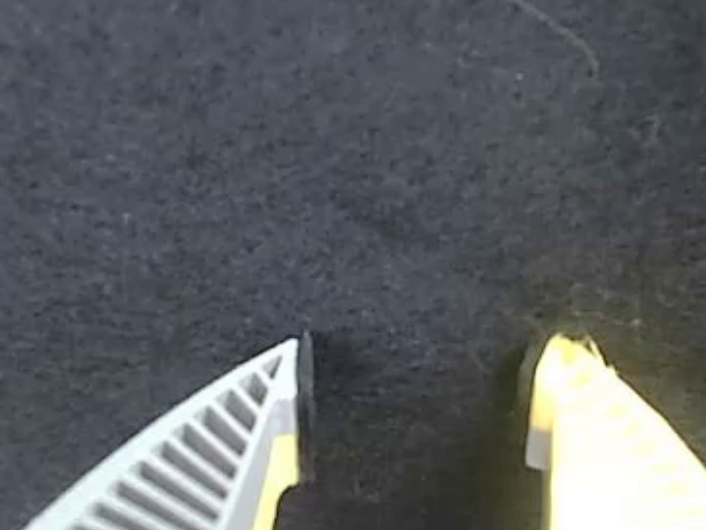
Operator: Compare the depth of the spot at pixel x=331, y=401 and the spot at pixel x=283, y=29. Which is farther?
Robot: The spot at pixel x=331, y=401.
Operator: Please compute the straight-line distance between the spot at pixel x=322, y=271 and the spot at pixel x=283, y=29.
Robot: 4.1 cm.
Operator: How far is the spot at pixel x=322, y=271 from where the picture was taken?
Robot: 15.3 cm.
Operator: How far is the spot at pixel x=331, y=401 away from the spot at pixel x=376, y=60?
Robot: 6.3 cm.
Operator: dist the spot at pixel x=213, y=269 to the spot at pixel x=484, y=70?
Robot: 5.8 cm.
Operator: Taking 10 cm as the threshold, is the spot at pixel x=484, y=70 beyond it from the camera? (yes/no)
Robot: Yes.
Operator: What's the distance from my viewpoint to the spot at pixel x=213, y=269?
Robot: 15.5 cm.
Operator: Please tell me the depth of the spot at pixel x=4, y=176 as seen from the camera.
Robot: 15.3 cm.
